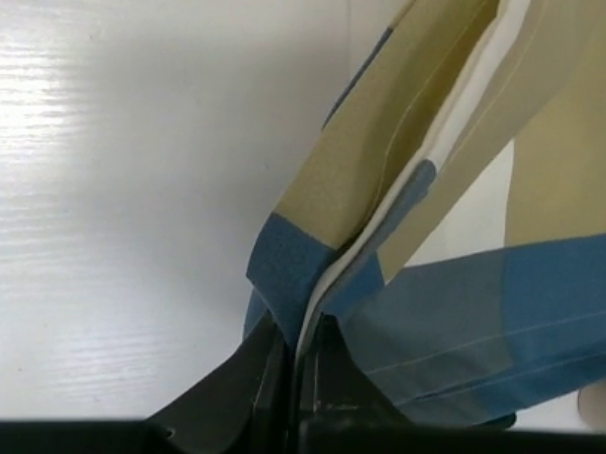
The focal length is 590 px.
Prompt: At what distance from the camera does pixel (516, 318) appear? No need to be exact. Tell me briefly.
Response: 14 inches or so.

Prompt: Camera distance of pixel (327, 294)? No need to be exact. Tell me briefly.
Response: Somewhere near 5 inches.

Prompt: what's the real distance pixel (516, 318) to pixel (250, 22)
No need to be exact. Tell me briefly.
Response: It's about 9 inches.

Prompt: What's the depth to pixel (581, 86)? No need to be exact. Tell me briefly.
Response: Roughly 13 inches from the viewpoint.

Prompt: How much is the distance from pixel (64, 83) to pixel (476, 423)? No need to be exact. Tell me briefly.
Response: I get 12 inches.

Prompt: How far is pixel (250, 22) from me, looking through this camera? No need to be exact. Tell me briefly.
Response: Approximately 11 inches.

